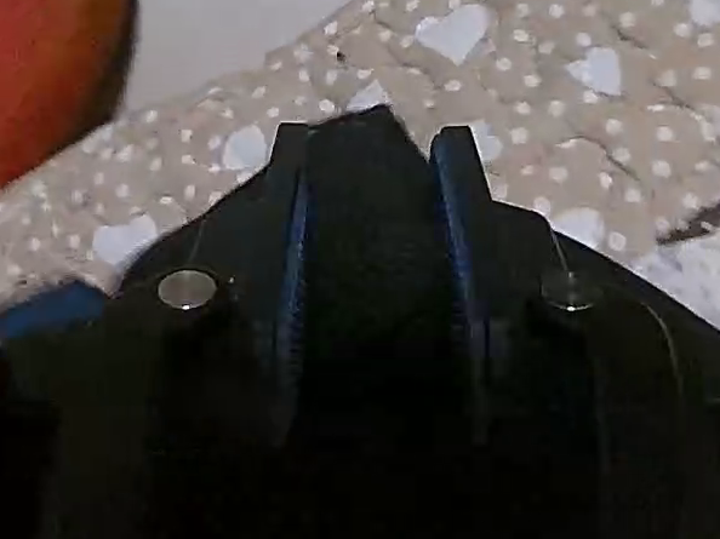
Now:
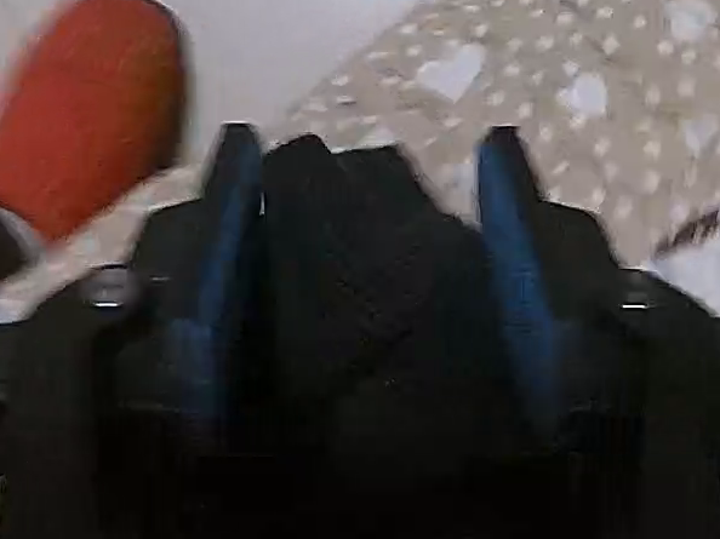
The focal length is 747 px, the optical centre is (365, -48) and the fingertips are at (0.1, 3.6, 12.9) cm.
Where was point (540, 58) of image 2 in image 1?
[550, 27]
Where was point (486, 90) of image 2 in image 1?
[491, 55]
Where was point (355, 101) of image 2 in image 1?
[345, 52]
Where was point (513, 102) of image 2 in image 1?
[520, 70]
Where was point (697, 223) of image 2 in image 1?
[706, 214]
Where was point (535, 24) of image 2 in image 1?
out of view
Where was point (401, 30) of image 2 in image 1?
out of view
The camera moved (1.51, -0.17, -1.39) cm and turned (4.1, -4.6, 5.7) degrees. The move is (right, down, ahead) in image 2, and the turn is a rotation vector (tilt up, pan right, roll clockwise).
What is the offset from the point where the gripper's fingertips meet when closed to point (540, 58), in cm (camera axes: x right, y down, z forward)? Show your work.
Same point in image 1: (550, 27)
Lens distortion: small
Without the rotation = (550, 27) rotated by (-4.1, 4.6, -5.7) degrees = (627, 61)
Disparity in x = 627 - 540 = 87 px
Pixels from centre = 627 - 365 = 262 px
Depth = (focal length · move right - pixels from centre · move ahead) / disparity = (747 · 1.51 - 262 · (-1.39)) / 87 = (1127.97 - (-364.18)) / 87 = 1492.15 / 87 = 17.2 cm
Right of the camera = (x - centre x) · depth / focal length = (540 - 365) · 17.2 / 747 = 4.0 cm
Down from the camera = (y - centre y) · depth / focal length = (58 - (-48)) · 17.2 / 747 = 2.4 cm
Offset = (right, down, depth) - fingertips = (4.0, 2.4, 17.2) - (0.1, 3.6, 12.9) = (3.9, -1.2, 4.3) cm
Between the fingers? no
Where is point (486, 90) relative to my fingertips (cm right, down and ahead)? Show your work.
Same point in image 1: (491, 55)
Lens distortion: small
Without the rotation = (491, 55) rotated by (-4.1, 4.6, -5.7) degrees = (568, 96)
Disparity in x = 568 - 486 = 82 px
Pixels from centre = 568 - 365 = 203 px
Depth = (focal length · move right - pixels from centre · move ahead) / disparity = (747 · 1.51 - 203 · (-1.39)) / 82 = (1127.97 - (-282.17)) / 82 = 1410.14 / 82 = 17.2 cm
Right of the camera ≈ 2.9 cm
Down from the camera ≈ 3.3 cm
Offset = (right, down, depth) - fingertips = (2.9, 3.3, 17.2) - (0.1, 3.6, 12.9) = (2.8, -0.3, 4.3) cm
Between the fingers? no
